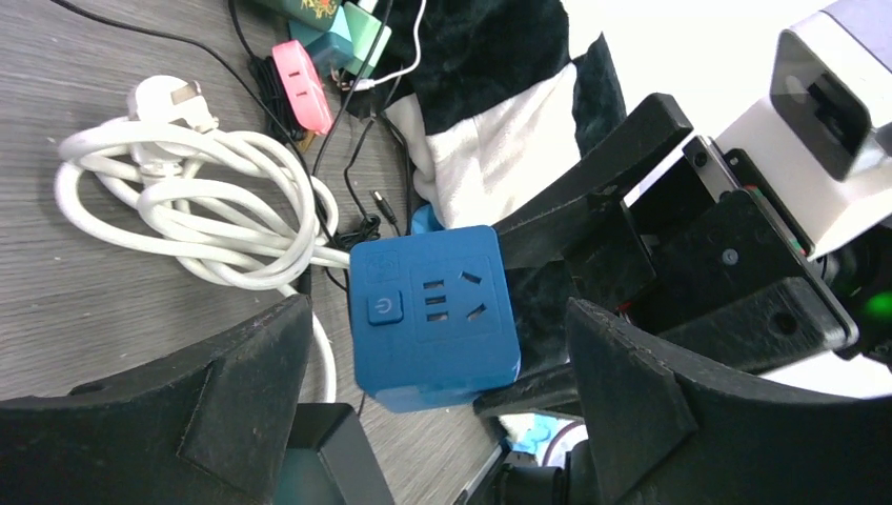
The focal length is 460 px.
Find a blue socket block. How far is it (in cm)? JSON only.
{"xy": [431, 318], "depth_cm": 16.4}
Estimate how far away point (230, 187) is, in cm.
19.5
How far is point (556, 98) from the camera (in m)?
0.383
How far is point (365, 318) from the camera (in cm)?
16.7
